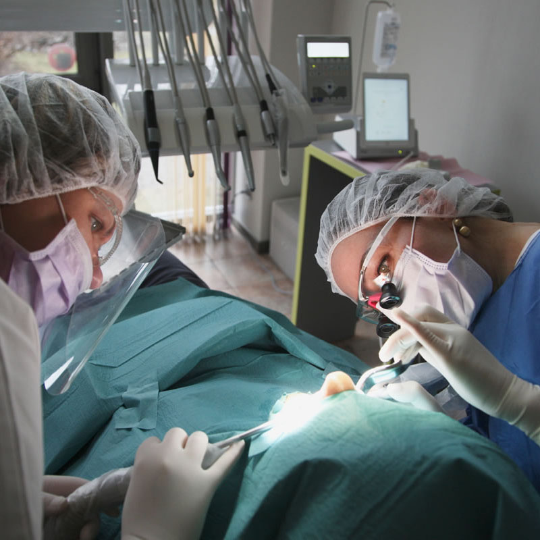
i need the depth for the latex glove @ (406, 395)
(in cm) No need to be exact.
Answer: 112 cm.
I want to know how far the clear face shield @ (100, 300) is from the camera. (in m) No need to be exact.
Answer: 1.19 m.
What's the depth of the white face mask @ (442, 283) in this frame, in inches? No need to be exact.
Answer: 45 in.
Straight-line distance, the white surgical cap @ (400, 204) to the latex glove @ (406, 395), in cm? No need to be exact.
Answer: 26 cm.
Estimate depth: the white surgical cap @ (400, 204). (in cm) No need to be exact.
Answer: 116 cm.
